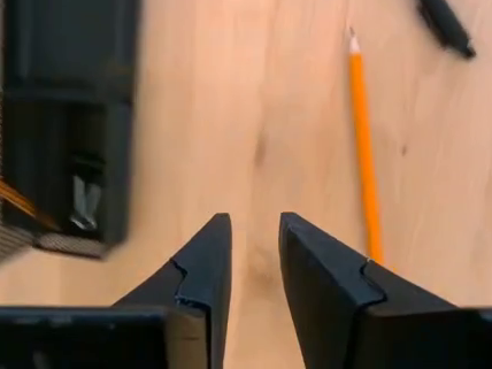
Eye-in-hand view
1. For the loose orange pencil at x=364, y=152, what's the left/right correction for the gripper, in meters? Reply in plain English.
The TCP must translate sideways to align with the loose orange pencil at x=364, y=152, by 0.084 m to the right.
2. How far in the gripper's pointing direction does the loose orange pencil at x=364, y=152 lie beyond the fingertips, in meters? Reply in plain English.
Looking down the gripper's axis, the fingertips are behind the loose orange pencil at x=364, y=152 by 0.124 m.
